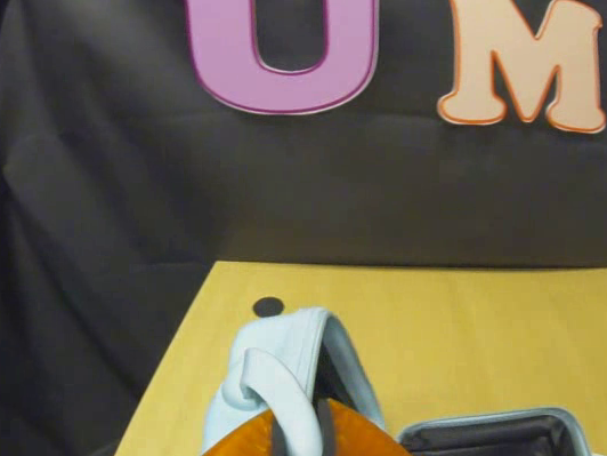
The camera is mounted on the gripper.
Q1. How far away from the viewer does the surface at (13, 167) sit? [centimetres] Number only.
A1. 54.1

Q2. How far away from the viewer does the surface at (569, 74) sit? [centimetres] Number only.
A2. 44.6

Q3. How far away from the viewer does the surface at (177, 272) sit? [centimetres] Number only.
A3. 74.6

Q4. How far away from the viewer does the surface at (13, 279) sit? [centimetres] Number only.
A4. 56.7

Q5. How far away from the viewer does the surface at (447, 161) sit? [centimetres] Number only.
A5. 56.7

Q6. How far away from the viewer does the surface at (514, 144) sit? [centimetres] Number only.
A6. 53.2

